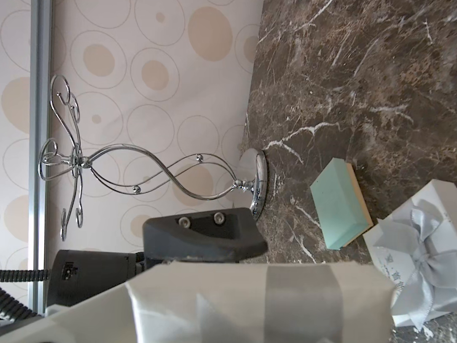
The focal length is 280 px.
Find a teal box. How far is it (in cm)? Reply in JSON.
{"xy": [337, 203], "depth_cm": 29.7}
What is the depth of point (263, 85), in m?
0.585
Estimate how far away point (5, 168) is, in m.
0.586
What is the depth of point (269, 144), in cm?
54.1
